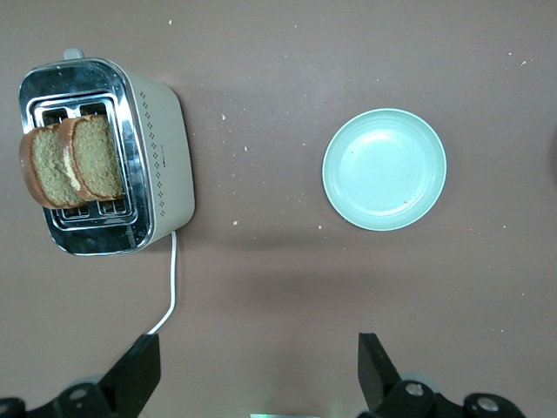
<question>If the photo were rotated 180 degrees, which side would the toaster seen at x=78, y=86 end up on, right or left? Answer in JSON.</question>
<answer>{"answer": "right"}</answer>
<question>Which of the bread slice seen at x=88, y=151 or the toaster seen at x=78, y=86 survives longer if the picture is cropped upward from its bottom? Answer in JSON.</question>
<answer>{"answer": "the toaster"}</answer>
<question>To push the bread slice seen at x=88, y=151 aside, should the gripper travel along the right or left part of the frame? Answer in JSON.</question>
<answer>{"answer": "left"}</answer>
